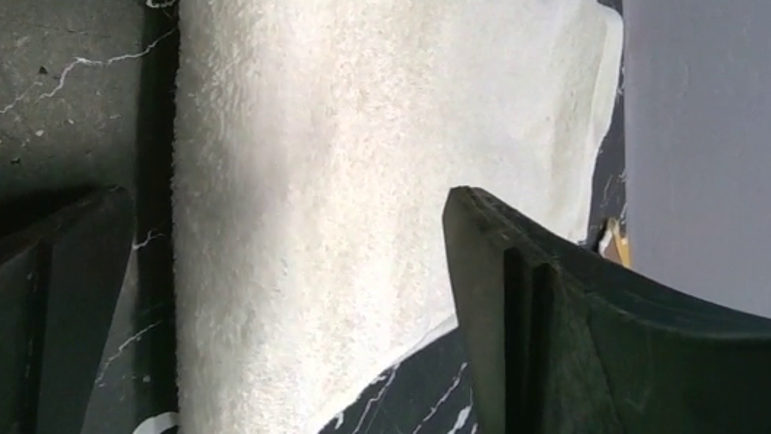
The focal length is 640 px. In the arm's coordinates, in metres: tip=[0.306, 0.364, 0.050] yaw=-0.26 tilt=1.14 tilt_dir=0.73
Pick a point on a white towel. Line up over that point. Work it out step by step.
White towel: pixel (399, 73)
Where the gripper would land: (238, 192)
Gap right in the picture ≈ 0.076 m
Gap up in the picture ≈ 0.034 m
Picture right, in the arm's axes = (cos(yaw), sin(yaw)) = (cos(-0.26), sin(-0.26)) = (0.966, -0.257)
Picture up, in the arm's axes = (-sin(yaw), cos(yaw)) = (0.257, 0.966)
Move = gap right × picture right + gap up × picture up = 0.076 × (0.966, -0.257) + 0.034 × (0.257, 0.966) = (0.082, 0.013) m
Goal = tip + move = (0.306, 0.364) + (0.082, 0.013) = (0.388, 0.377) m
Distance to move = √(0.082² + 0.013²) = 0.083 m
Already lined up (within 0.02 m)? 0.083 ≥ 0.02, so no
